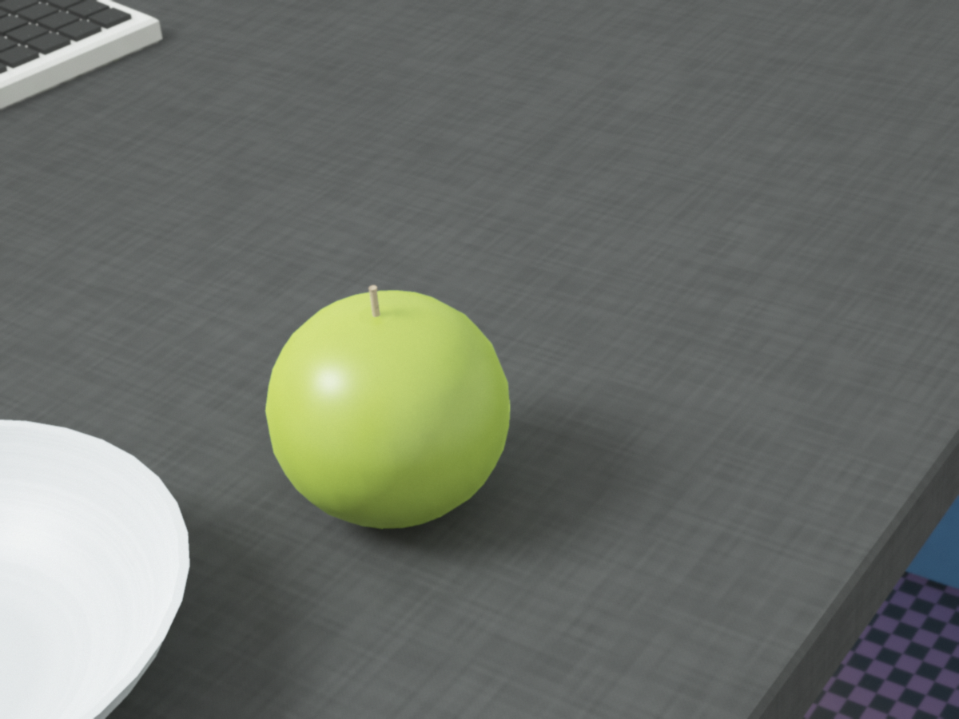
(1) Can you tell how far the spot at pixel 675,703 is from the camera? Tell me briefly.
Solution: Looks like 0.522 m.
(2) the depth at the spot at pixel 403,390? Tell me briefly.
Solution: It's about 0.554 m away.
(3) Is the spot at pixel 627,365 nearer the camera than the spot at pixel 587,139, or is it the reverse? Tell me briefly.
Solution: Pretty sure it's the spot at pixel 627,365.
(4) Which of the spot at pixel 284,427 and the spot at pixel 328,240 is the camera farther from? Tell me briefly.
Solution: the spot at pixel 328,240
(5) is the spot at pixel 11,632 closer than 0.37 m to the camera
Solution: No
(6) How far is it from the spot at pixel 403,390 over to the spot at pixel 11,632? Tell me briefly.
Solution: My estimate is 0.144 m.
